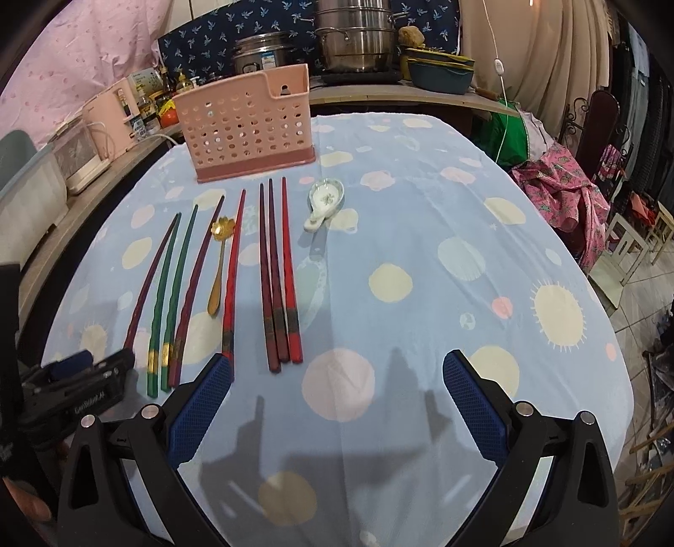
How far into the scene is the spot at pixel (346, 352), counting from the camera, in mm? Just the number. 167
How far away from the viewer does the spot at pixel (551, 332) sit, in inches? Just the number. 6.2
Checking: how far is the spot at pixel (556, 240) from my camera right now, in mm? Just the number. 220
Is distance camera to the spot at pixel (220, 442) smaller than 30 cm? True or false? True.
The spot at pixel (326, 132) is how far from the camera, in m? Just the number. 0.421
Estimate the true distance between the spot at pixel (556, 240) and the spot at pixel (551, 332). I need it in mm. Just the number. 134
